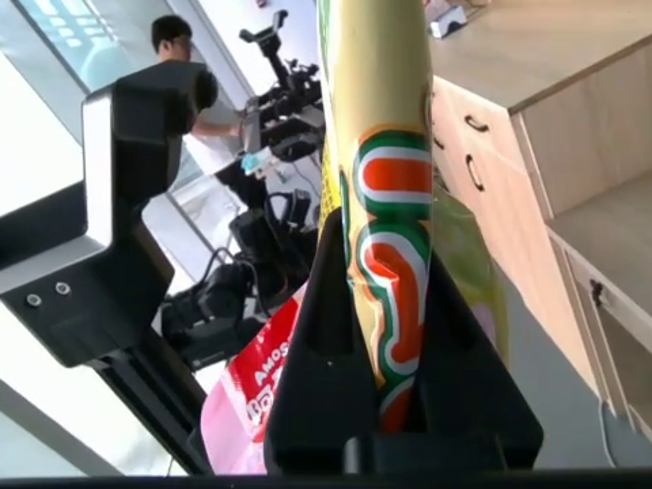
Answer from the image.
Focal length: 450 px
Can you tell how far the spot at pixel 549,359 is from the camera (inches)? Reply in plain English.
The spot at pixel 549,359 appears at a camera distance of 55.3 inches.
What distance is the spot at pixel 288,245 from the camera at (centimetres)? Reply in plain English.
The distance between the lens and the spot at pixel 288,245 is 61.4 centimetres.
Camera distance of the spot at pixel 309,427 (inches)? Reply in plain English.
From the lens, the spot at pixel 309,427 is about 2.6 inches away.
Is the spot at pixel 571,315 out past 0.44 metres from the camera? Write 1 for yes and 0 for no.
1
